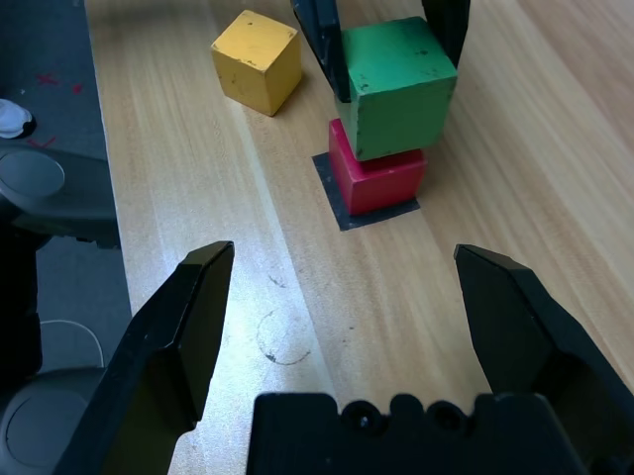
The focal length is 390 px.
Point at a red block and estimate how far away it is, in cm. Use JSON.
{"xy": [374, 181], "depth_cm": 20.0}
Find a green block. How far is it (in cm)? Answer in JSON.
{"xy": [395, 88], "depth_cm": 15.5}
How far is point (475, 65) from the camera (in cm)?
27.4
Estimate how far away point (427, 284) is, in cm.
21.3
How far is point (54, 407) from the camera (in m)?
0.293
